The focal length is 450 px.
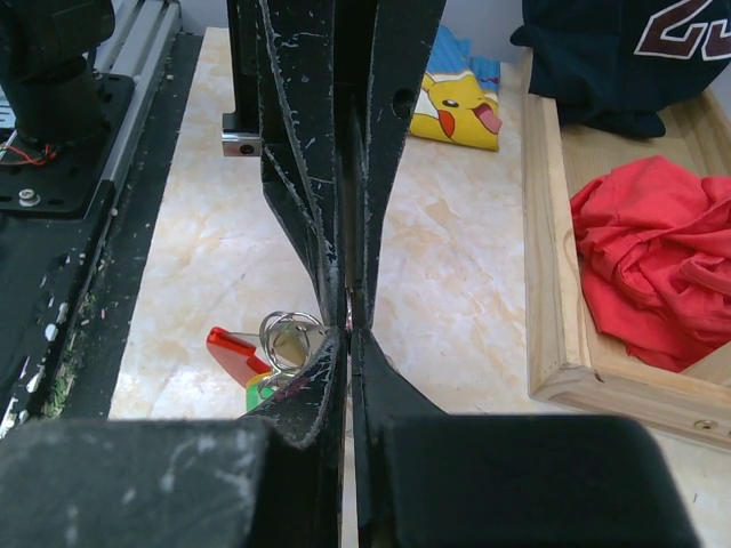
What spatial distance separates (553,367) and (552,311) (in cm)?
4.3

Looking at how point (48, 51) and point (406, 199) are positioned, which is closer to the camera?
point (48, 51)

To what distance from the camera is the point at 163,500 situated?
3.0 cm

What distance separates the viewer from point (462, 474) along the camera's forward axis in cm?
3.2

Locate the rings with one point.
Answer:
(287,331)

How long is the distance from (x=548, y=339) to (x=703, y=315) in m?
0.106

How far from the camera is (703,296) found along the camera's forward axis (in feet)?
0.991

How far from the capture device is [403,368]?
0.307 meters

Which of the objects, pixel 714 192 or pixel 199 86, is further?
pixel 199 86

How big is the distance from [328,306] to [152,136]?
1.176 feet

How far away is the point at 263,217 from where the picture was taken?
1.223 feet

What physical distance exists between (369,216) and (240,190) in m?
0.272

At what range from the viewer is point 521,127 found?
0.533 meters

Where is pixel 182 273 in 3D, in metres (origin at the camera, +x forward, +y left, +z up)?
(0.325, 0.133, 0.003)

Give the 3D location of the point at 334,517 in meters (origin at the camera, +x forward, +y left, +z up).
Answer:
(0.062, 0.004, -0.034)

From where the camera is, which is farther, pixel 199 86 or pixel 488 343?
pixel 199 86

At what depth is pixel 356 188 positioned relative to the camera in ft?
0.483

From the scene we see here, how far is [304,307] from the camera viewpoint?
1.063 feet
